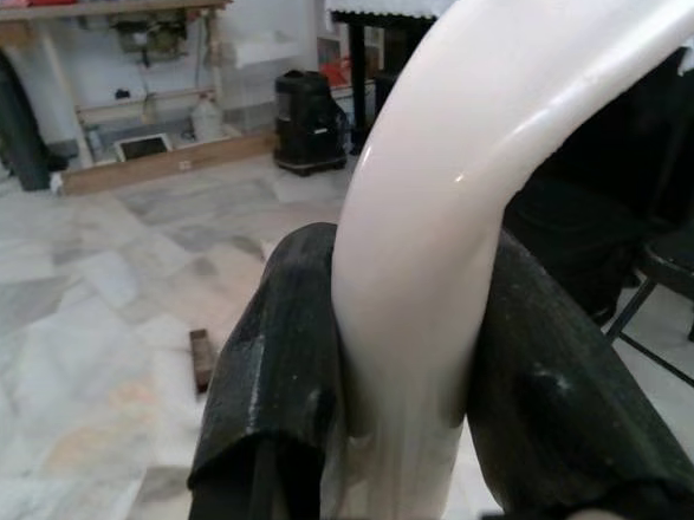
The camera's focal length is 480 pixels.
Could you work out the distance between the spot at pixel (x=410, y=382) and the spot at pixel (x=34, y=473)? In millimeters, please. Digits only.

1136

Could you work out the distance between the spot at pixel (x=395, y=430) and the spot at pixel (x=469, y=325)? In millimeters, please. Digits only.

21

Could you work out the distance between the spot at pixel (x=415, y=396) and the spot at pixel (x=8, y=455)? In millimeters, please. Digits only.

1193

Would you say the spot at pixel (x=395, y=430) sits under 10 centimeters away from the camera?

yes

